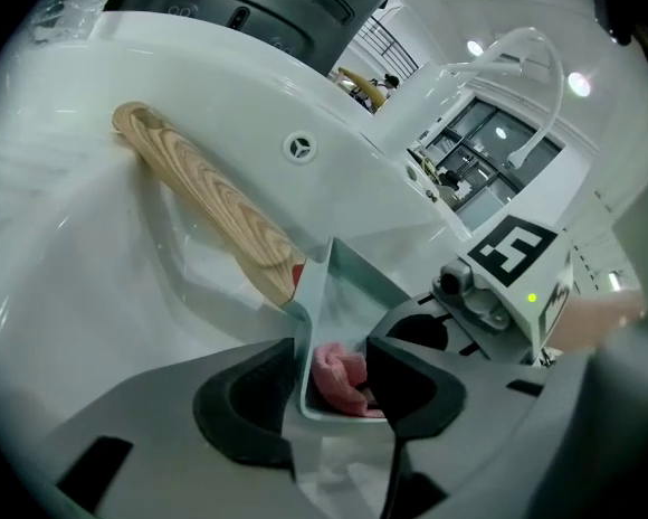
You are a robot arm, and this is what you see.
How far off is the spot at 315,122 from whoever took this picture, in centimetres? About 11.1 cm
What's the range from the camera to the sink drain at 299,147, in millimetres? About 122 mm
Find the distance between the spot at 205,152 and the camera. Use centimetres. About 9.8 cm
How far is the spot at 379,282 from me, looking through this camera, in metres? About 0.219 m
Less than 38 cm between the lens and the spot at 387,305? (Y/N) Y
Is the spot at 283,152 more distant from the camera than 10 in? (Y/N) N
